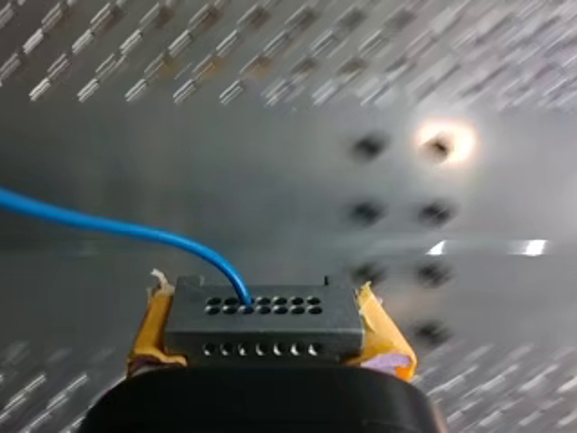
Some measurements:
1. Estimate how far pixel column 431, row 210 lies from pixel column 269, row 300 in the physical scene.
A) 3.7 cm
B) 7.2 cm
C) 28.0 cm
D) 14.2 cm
D
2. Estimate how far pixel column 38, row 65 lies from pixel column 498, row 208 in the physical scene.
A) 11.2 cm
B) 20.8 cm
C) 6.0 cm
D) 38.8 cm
B
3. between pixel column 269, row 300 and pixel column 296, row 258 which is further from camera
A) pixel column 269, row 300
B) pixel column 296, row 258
B
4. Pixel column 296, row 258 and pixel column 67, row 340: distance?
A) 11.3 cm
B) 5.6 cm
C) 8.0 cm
A
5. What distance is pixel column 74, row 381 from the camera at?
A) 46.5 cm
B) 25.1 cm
B
